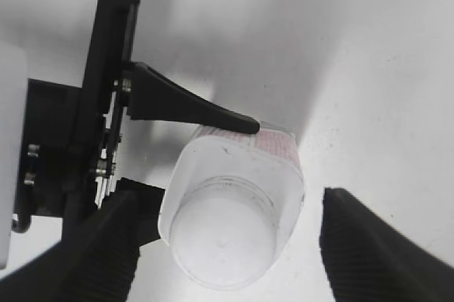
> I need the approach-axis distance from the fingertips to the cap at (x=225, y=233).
About 8 millimetres.
